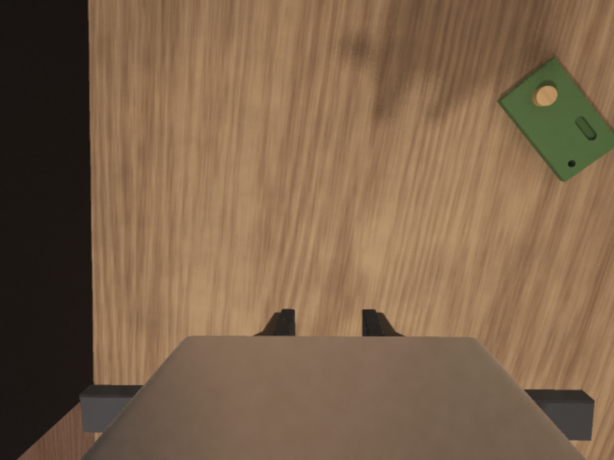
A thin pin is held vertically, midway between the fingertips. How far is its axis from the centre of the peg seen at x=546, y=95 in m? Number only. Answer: 0.157
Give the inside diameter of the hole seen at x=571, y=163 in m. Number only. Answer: 0.005
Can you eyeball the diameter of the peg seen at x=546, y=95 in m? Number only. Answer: 0.012
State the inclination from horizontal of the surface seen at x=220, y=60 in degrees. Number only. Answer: 0
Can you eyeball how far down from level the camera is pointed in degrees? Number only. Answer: 73
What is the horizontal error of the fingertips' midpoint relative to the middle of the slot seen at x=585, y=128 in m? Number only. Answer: 0.172
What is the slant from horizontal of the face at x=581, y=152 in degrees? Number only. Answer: 0
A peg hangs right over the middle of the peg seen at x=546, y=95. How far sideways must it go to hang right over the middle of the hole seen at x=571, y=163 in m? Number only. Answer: 0.051
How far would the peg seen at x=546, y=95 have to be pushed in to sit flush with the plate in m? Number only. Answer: 0.009
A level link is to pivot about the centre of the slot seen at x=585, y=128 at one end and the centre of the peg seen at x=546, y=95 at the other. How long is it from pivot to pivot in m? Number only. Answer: 0.037
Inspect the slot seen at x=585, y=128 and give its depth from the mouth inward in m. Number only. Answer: 0.004
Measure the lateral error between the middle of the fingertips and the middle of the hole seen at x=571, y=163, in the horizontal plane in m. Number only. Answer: 0.158
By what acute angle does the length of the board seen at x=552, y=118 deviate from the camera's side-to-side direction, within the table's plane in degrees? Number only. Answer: 48
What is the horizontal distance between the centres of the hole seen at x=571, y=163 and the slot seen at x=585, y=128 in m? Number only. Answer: 0.025
